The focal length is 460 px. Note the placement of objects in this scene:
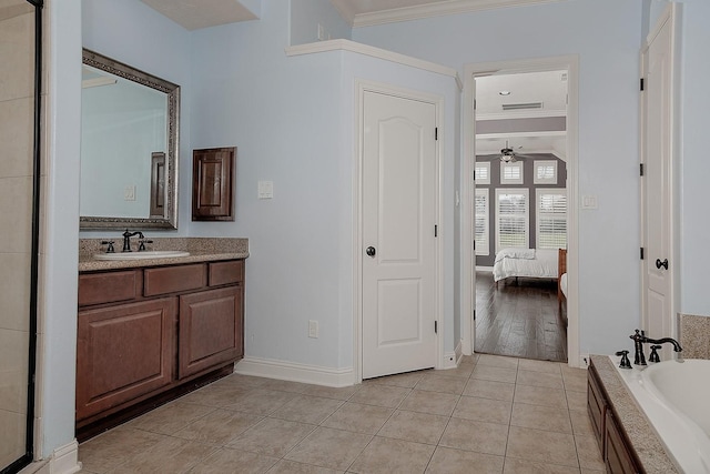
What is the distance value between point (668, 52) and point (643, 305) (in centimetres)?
175

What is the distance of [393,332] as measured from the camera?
10.8 ft

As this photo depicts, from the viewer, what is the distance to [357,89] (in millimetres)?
3143

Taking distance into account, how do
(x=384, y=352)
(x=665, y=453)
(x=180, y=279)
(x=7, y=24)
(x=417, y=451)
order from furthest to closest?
1. (x=384, y=352)
2. (x=180, y=279)
3. (x=417, y=451)
4. (x=7, y=24)
5. (x=665, y=453)

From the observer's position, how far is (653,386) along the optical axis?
6.14 feet

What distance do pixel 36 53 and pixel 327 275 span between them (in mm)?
1960

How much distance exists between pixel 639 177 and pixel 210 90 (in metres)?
3.31

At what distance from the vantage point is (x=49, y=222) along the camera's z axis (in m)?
1.88

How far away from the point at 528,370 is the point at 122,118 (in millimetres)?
3393

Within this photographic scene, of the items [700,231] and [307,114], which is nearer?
[700,231]

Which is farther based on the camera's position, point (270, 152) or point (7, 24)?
point (270, 152)

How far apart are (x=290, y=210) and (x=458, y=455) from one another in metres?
1.88

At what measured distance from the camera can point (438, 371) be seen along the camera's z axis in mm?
3428

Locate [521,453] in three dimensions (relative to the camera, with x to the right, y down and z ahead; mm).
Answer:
(783, 1014, 2160)

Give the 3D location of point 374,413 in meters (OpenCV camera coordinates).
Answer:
(0.11, 1.01, 2.63)

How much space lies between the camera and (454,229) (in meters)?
3.62

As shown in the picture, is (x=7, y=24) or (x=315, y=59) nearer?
(x=7, y=24)

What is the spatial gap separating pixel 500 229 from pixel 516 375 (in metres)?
7.82

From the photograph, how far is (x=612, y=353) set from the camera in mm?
3535

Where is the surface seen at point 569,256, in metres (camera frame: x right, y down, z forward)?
(1.70, 0.16, 3.64)

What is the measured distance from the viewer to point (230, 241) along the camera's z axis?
3.42m

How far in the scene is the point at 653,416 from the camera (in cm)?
160

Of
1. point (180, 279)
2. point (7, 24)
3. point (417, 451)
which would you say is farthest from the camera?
point (180, 279)
